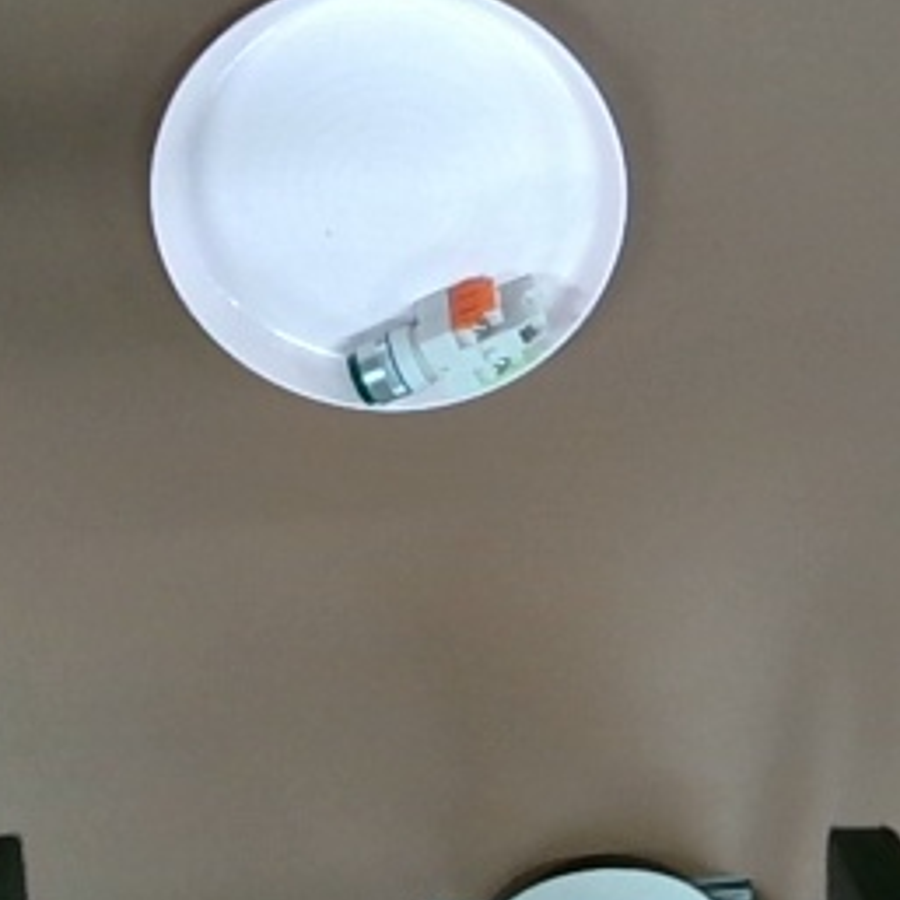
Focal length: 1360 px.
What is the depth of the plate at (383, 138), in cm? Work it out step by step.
Actual size ≈ 18.4 cm
Edge pixels: (152, 192), (625, 192)
Size in the image = 625 - 152 = 473 px
Depth = focal length * actual size / size in the image = 1360 * 18.4 / 473 = 52.9 cm
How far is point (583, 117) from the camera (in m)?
0.526
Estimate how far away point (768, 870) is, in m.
0.769
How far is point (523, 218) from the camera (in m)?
0.550
